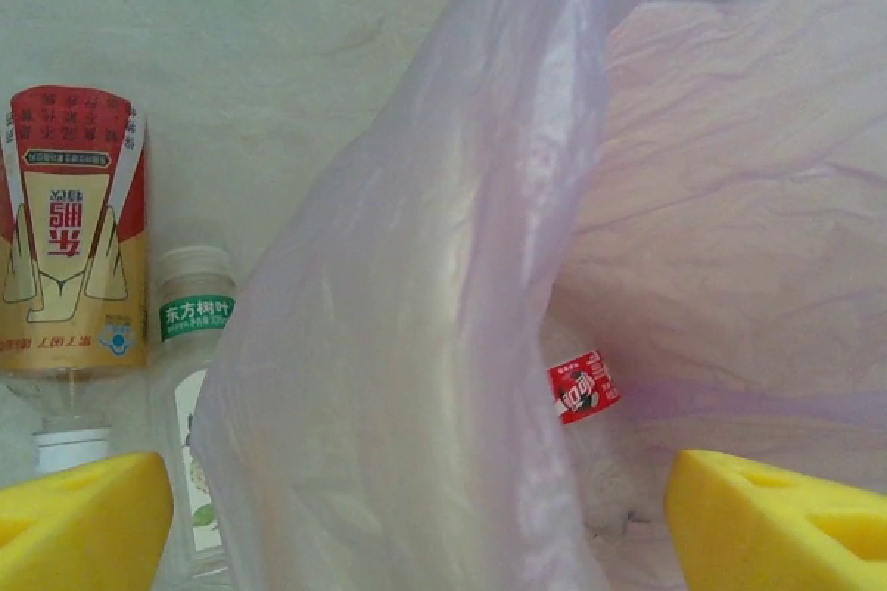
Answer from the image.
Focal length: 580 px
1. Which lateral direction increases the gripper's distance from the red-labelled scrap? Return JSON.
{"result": "left"}
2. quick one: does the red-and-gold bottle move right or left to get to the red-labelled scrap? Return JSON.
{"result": "right"}
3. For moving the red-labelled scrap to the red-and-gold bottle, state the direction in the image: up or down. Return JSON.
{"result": "up"}
